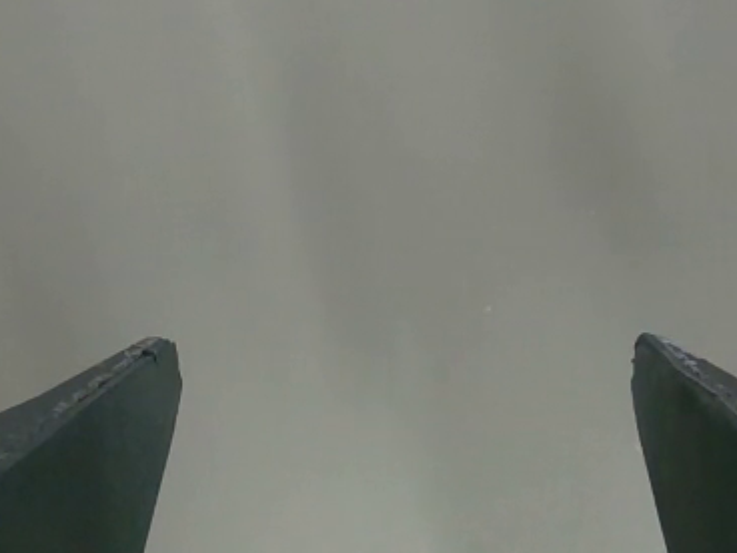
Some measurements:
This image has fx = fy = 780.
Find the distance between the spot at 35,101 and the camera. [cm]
approx. 33.9 cm
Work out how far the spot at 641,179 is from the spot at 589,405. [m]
approx. 0.119 m
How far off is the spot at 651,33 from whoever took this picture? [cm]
approx. 41.0 cm
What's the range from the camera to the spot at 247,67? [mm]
approx. 361 mm
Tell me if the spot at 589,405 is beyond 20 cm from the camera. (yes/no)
yes
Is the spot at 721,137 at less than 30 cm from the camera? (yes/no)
no
